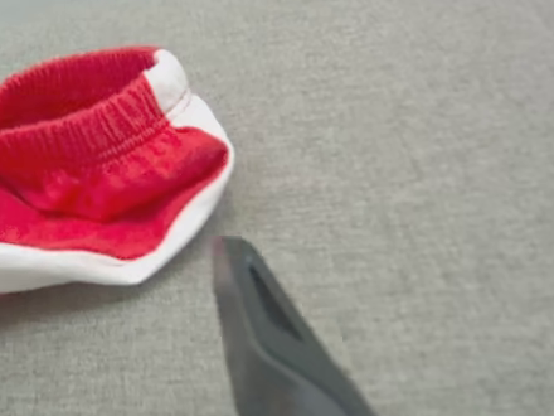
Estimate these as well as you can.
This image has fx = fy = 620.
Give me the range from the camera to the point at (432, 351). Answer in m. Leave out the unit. 0.155
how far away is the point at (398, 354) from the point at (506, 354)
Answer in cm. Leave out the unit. 2.2
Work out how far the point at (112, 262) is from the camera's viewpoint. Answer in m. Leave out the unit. 0.163
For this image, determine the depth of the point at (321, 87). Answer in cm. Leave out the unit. 23.6
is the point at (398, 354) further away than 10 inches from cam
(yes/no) No.
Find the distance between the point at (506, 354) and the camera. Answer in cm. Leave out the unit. 15.4
